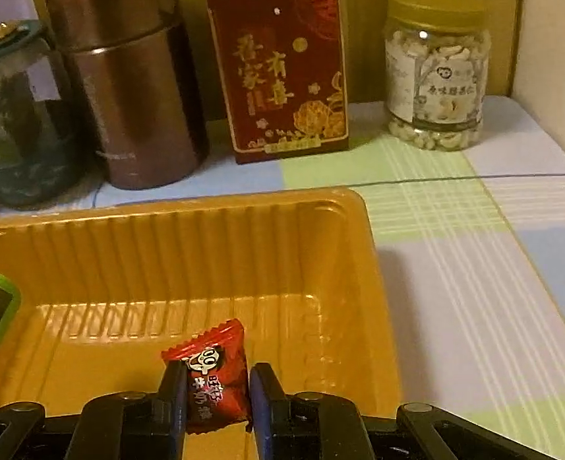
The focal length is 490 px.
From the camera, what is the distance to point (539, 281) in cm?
31.6

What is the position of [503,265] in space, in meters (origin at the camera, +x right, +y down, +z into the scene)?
(0.160, 0.024, 0.330)

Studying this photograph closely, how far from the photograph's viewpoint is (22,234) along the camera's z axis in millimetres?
304

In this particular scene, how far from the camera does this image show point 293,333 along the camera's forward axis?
299 millimetres

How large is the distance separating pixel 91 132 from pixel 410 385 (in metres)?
0.333

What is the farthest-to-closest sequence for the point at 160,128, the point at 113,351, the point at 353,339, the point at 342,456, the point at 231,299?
the point at 160,128, the point at 231,299, the point at 113,351, the point at 353,339, the point at 342,456

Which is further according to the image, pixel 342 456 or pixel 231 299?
pixel 231 299

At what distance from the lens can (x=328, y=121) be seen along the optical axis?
0.426 metres

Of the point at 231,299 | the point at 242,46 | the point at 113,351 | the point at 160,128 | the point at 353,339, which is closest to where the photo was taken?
the point at 353,339

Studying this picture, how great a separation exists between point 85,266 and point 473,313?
0.853ft

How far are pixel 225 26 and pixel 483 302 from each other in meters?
0.275

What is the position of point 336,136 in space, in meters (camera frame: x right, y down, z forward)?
(0.049, -0.084, 0.437)

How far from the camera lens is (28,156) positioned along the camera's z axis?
39.0cm

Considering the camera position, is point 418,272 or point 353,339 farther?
point 418,272

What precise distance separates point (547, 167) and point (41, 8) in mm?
504

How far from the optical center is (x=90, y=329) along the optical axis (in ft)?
1.017

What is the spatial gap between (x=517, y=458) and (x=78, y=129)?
43.4 cm

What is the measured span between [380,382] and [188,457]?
11.3 cm

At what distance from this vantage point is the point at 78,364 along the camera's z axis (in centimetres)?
28.8

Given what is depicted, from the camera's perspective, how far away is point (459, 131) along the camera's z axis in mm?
429

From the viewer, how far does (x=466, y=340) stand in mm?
286

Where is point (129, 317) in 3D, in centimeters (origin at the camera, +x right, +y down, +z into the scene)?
(-10.2, 5.8, 31.7)

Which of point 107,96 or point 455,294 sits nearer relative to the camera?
point 455,294
